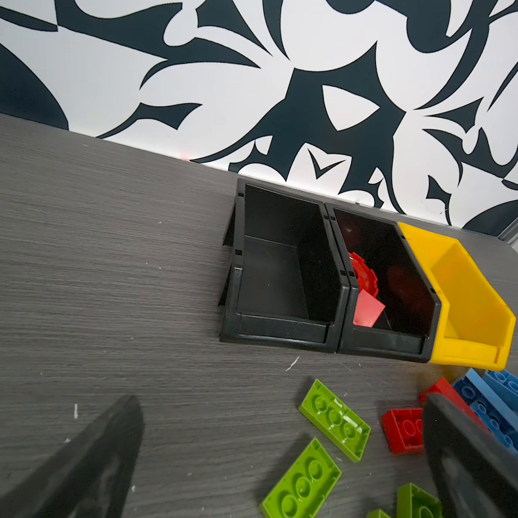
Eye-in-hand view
* **the yellow bin seen at (476, 322) side relative to gripper (left/right):** right
* **the black bin seen at (283, 297) side relative to gripper (left/right):** right
* **distance from camera to the black bin seen at (283, 297) (centimetres):** 36.2
* **side offset from the gripper to the green lego seen at (324, 409) (centimetres; use signs: + is right):** 4.6
* **the studs-up blue brick seen at (516, 393) lateral offset from jaws (centimetres; use signs: + is right):** 29.9
* **forward reach from fingertips to the studs-up blue brick seen at (516, 393) (centimetres):** 18.1
* **depth reading for the green lego seen at (324, 409) (centimetres):** 27.4
* **tool tip to the yellow bin seen at (476, 322) along axis (centimetres):** 25.4
